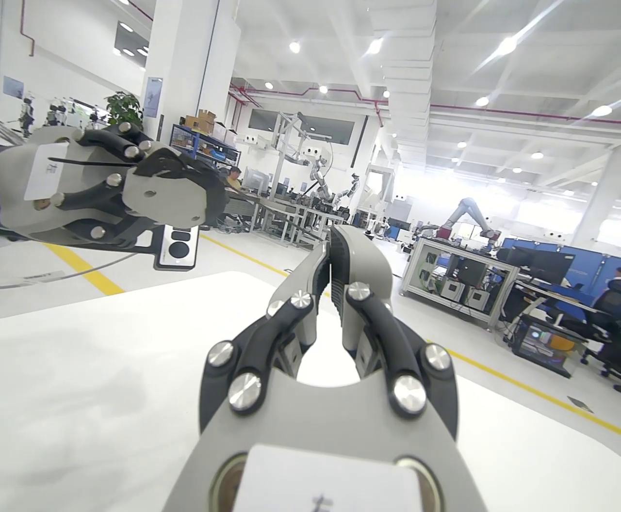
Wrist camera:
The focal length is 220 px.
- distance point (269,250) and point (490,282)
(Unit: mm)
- 3313 millimeters or so.
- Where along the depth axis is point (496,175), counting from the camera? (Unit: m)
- About 6.249 meters from the camera.
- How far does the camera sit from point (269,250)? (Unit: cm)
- About 349.7 centimeters from the camera.
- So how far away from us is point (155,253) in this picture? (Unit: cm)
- Approximately 22.3 centimeters.
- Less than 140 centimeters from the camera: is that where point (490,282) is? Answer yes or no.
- no
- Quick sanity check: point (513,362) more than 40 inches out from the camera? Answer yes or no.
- yes
